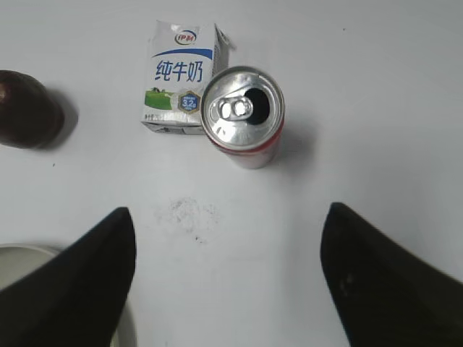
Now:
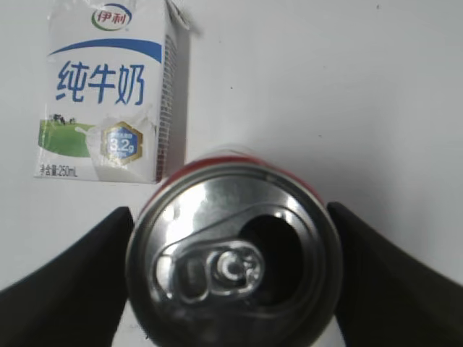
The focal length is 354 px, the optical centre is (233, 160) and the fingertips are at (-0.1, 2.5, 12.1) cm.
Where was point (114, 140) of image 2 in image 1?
[185, 101]
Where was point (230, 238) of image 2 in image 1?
[239, 96]
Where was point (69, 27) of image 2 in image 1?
[163, 43]
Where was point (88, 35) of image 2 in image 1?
[173, 47]
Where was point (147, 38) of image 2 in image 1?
[205, 47]
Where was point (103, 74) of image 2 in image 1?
[180, 66]
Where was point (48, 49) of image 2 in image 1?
[151, 54]
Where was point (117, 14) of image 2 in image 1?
[188, 36]
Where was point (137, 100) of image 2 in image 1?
[198, 79]
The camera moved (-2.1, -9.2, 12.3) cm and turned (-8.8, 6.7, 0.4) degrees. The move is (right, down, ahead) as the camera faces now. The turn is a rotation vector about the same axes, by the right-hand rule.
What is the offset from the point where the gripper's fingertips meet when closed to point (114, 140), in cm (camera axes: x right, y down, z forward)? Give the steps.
Same point in image 1: (185, 101)
Lens distortion: small
With the camera's turn undone = (185, 101) rotated by (8.8, -6.7, -0.4) degrees = (138, 41)
Disparity in y = 41 - 140 = -99 px
Pixels from centre = 41 - 160 = -119 px
Depth = (focal length × move down - pixels from centre × move ahead) / disparity = (354 × (-9.2) - (-119) × 12.3) / (-99) = (-3256.8 - (-1463.7)) / (-99) = -1793.1 / (-99) = 18.1 cm
Right of the camera = (x - centre x) × depth / focal length = (114 - 233) × 18.1 / 354 = -6.1 cm
Down from the camera = (y - centre y) × depth / focal length = (140 - 160) × 18.1 / 354 = -1.0 cm
Offset = (right, down, depth) - fingertips = (-6.1, -1.0, 18.1) - (-0.1, 2.5, 12.1) = (-6.0, -3.5, 6.0) cm
Would closing now pinch that exact spot? no
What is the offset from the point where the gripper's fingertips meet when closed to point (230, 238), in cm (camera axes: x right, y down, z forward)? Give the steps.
Same point in image 1: (239, 96)
Lens distortion: small
With the camera's turn undone = (239, 96) rotated by (8.8, -6.7, -0.4) degrees = (196, 37)
Disparity in y = 37 - 238 = -201 px
Pixels from centre = 37 - 160 = -123 px
Depth = (focal length × move down - pixels from centre × move ahead) / disparity = (354 × (-9.2) - (-123) × 12.3) / (-201) = (-3256.8 - (-1512.9)) / (-201) = -1743.9 / (-201) = 8.7 cm
Right of the camera = (x - centre x) × depth / focal length = (230 - 233) × 8.7 / 354 = -0.1 cm
Down from the camera = (y - centre y) × depth / focal length = (238 - 160) × 8.7 / 354 = 1.9 cm
Offset = (right, down, depth) - fingertips = (-0.1, 1.9, 8.7) - (-0.1, 2.5, 12.1) = (0.0, -0.6, -3.4) cm
Would closing now pinch that exact spot? no
